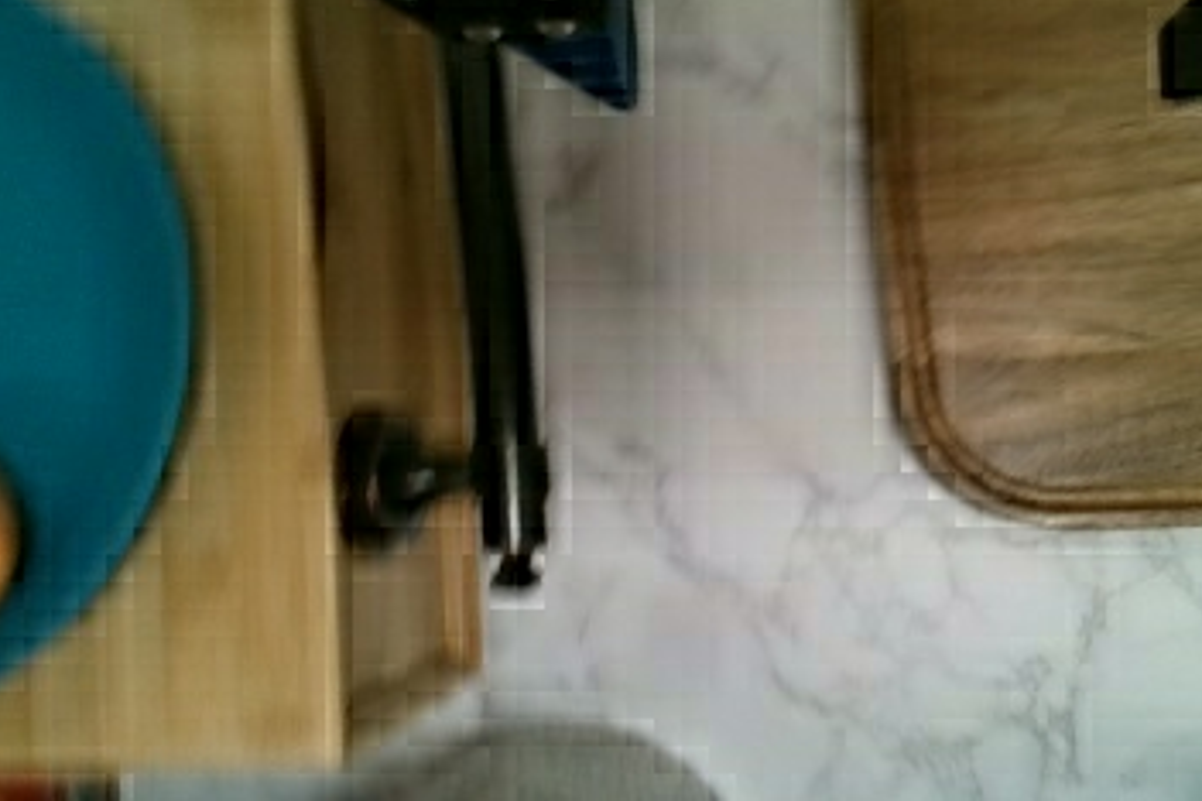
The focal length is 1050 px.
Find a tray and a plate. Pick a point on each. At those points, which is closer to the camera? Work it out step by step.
Tray: pixel (1142, 272), depth ≈ 38.6 cm
Plate: pixel (46, 323), depth ≈ 32.2 cm
Compare the depths: 32.2 < 38.6
Answer: plate
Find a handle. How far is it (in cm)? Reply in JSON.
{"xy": [498, 323], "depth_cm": 34.1}
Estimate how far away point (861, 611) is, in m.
0.409
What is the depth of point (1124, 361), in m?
0.386
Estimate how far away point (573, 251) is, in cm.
43.4
